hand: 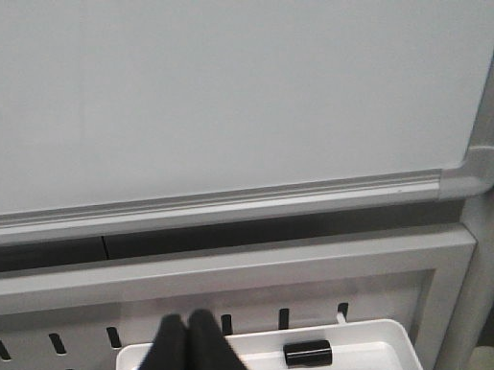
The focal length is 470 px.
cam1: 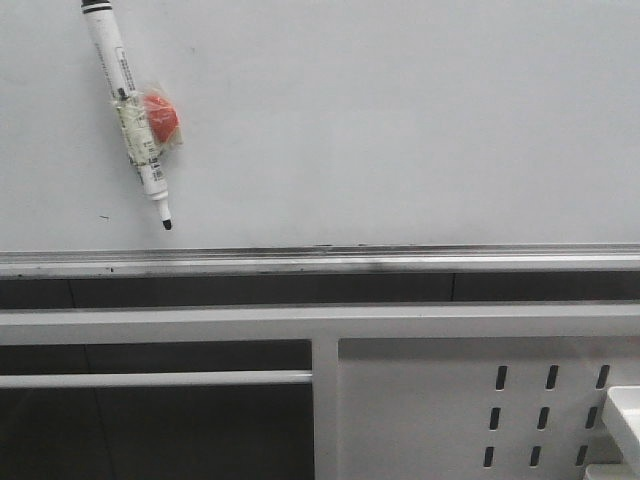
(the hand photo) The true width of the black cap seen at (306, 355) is 1.7cm.
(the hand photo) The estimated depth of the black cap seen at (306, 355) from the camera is 32.3cm.
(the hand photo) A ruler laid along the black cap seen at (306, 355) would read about 3.2cm.
